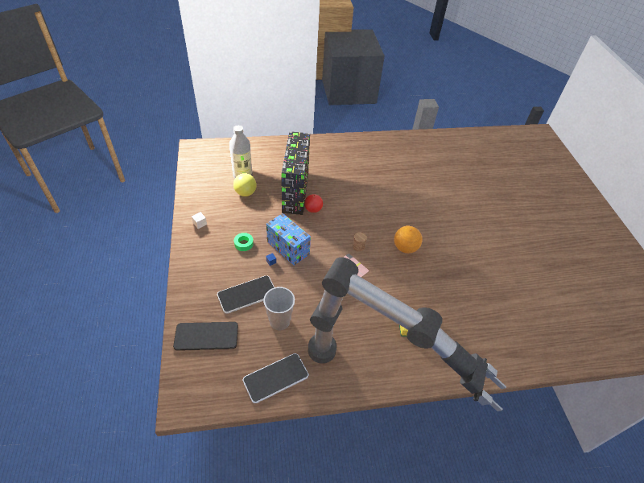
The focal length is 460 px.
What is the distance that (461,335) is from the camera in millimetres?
1234

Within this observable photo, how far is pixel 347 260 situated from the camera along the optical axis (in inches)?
35.96

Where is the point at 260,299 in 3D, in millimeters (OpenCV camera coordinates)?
(-168, 159, 1261)

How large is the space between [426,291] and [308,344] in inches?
15.17

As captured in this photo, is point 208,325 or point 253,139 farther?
point 253,139

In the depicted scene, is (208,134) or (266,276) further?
(208,134)

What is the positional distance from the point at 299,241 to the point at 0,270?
1.760m

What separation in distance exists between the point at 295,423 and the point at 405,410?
0.454 m

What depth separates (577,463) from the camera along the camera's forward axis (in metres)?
1.801

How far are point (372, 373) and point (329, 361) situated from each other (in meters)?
0.110

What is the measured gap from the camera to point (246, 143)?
4.840 ft

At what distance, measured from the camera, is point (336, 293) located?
91.1cm

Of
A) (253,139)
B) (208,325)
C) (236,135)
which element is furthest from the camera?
(253,139)

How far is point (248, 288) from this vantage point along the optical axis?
4.207 ft

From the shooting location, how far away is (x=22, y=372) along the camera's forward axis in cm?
191.2

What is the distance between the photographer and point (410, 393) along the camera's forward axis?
1.122 m

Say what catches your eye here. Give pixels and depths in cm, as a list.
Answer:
- ball [245,184]: 147.1 cm
- phone [275,377]: 112.0 cm
- bottle [240,153]: 148.0 cm

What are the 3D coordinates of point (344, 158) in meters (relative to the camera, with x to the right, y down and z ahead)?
(0.081, -0.303, 1.681)
